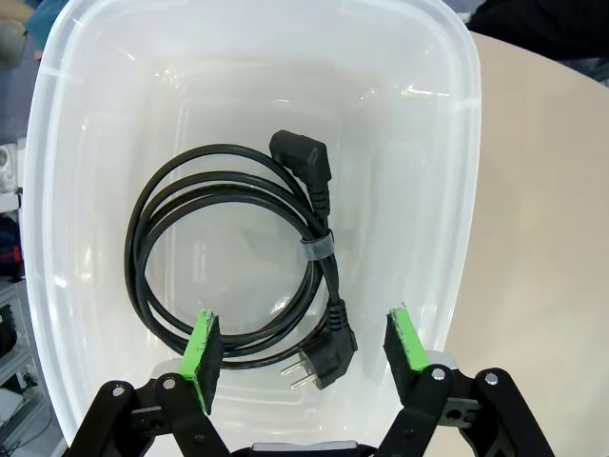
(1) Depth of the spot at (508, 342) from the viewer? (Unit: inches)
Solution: ~11.3 in
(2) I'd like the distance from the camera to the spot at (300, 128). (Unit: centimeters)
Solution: ~23.3 cm
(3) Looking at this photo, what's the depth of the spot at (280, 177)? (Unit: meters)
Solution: ~0.215 m
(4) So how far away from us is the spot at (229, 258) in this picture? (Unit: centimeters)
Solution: ~25.0 cm
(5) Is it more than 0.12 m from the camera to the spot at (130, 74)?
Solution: yep
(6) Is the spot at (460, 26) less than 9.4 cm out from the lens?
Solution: nope
